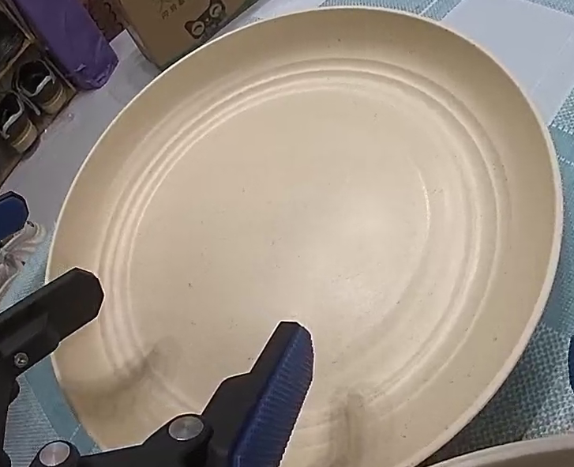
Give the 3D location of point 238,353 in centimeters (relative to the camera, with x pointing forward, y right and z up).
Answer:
(16.6, -1.8, -4.1)

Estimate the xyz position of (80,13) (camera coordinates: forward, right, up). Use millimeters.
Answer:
(1086, -579, 536)

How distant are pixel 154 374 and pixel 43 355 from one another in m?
0.04

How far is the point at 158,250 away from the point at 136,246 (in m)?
0.01

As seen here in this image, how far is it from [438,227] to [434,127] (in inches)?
1.61

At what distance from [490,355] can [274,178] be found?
11.1 centimetres

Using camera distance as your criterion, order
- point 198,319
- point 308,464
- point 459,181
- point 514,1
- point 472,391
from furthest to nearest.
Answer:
point 514,1 > point 198,319 > point 459,181 > point 308,464 > point 472,391

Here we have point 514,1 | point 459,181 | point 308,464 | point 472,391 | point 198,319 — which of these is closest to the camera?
point 472,391

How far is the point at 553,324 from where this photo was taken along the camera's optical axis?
0.425ft

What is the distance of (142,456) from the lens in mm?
76

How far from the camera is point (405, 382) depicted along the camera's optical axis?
0.13 meters

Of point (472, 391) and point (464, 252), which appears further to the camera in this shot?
point (464, 252)

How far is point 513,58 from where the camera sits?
0.605ft

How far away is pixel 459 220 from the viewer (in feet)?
0.49

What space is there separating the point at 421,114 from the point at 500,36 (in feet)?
0.22

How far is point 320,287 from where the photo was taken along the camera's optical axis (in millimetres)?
167

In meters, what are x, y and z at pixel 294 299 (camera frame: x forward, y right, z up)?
(0.169, 0.002, -0.023)

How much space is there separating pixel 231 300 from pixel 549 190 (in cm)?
11.6

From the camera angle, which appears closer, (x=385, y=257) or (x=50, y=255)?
(x=385, y=257)

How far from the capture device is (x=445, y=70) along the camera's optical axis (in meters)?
0.17

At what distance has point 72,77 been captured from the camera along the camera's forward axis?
3.908 ft

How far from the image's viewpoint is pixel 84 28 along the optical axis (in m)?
1.12

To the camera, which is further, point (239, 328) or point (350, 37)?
point (350, 37)
